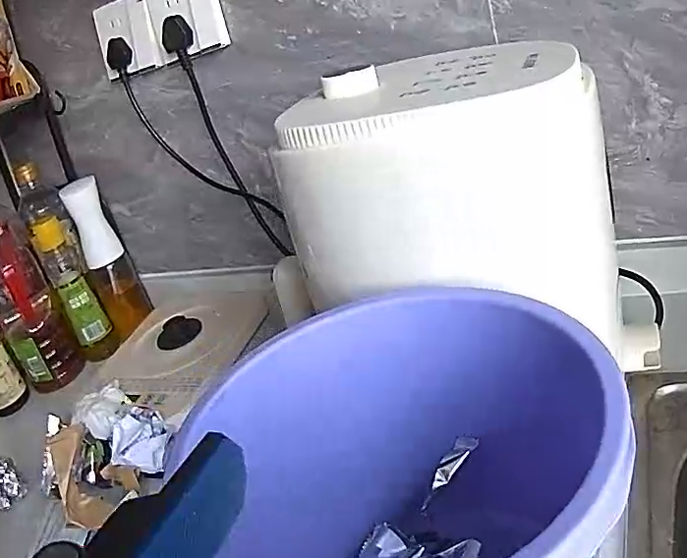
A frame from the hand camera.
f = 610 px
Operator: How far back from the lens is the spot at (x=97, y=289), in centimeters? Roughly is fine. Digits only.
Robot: 71
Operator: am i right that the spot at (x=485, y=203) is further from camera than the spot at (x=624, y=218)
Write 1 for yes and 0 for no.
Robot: 0
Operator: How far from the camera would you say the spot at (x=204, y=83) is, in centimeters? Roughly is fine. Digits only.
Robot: 60
